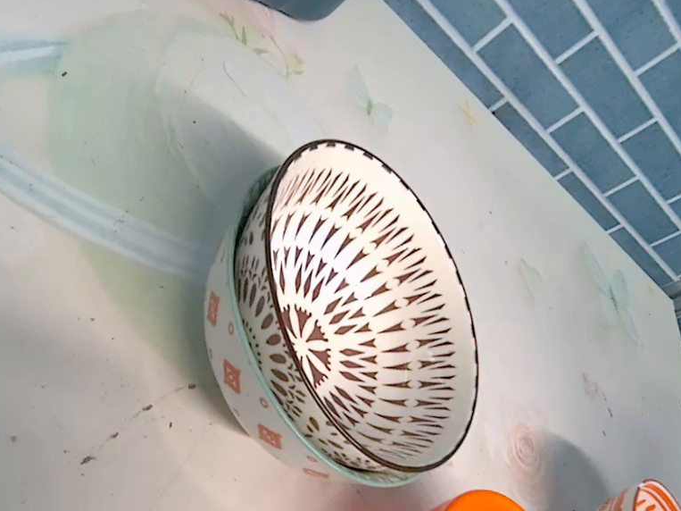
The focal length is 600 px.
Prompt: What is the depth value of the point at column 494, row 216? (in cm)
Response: Estimated at 51.3 cm.

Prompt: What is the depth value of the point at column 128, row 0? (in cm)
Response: Estimated at 29.3 cm.

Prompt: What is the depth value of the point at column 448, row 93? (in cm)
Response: Estimated at 54.0 cm.

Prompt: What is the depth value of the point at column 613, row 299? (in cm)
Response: Estimated at 65.7 cm.

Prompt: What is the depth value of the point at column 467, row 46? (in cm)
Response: Estimated at 58.5 cm.

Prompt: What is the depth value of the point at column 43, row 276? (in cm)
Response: Estimated at 20.3 cm.

